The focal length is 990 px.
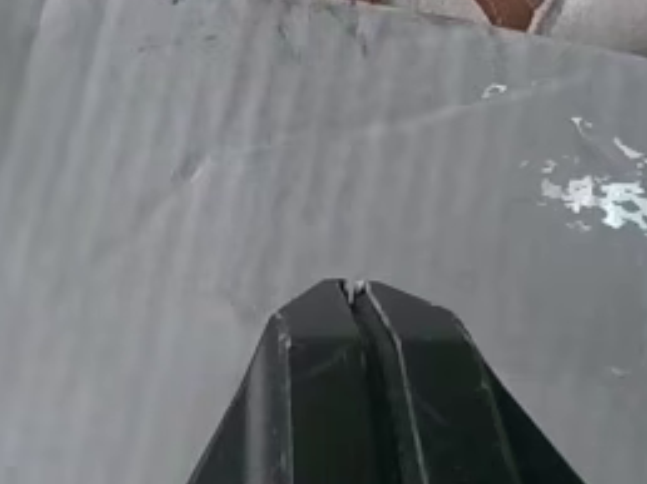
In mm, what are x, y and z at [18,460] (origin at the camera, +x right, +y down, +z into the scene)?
(-35, 25, 113)

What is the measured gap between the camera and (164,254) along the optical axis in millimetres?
120

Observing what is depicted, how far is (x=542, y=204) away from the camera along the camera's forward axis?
0.414 ft

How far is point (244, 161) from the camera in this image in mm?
123

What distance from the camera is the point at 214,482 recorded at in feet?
0.237

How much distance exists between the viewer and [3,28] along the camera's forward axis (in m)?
0.124

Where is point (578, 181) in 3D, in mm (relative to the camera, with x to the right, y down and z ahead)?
(32, -8, 127)

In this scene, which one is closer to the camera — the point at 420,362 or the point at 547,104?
the point at 420,362

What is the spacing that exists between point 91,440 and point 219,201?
0.107ft

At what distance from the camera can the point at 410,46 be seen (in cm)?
12.7

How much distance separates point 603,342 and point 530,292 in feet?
0.035

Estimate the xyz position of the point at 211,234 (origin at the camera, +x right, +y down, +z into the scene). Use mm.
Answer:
(-14, -1, 121)

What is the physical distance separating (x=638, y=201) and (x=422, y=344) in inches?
2.31

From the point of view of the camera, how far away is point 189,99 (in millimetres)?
124

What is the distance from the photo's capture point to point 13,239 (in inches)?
4.71

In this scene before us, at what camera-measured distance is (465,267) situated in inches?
4.84

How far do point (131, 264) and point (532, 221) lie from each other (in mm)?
50

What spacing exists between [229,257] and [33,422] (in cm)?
3.0

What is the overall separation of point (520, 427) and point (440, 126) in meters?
0.059
